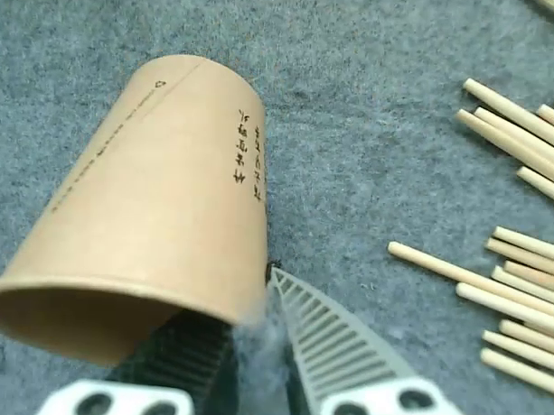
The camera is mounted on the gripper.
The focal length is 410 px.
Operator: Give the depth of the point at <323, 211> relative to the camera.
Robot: 19 centimetres
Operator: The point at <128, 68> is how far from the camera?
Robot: 21 centimetres
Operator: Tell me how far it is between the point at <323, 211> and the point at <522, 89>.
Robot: 9 centimetres
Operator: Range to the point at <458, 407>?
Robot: 17 centimetres
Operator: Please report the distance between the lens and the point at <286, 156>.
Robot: 19 centimetres
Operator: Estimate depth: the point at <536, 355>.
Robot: 16 centimetres
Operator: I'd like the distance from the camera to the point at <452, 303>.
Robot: 17 centimetres
